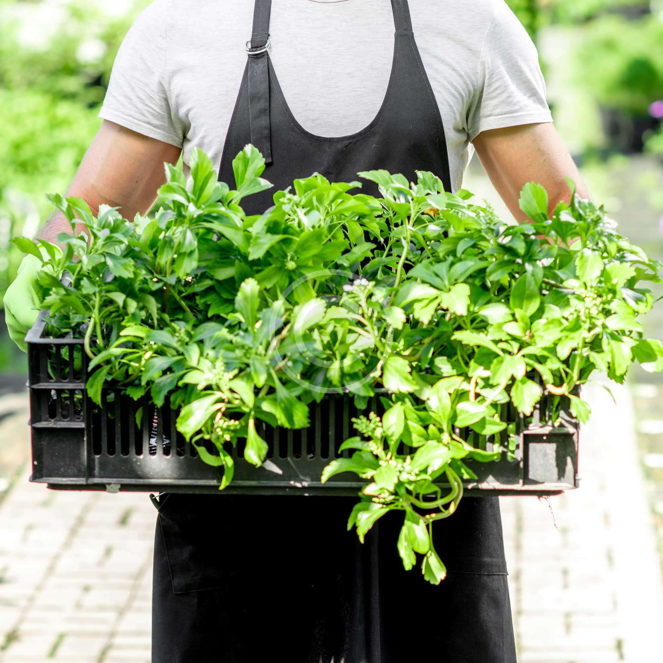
Query: Determine whether the black plastic crate seen at 288,462 is positioned at a distance of less than 3 meters from the camera. Yes or no?
Result: yes
Query: Can you tell if point 436,117 is more than 3 meters away from the camera? Yes or no?
Result: no
Query: Checking: how far is the black plastic crate seen at 288,462 from point 488,60? No need to be exact.
Result: 0.7 meters
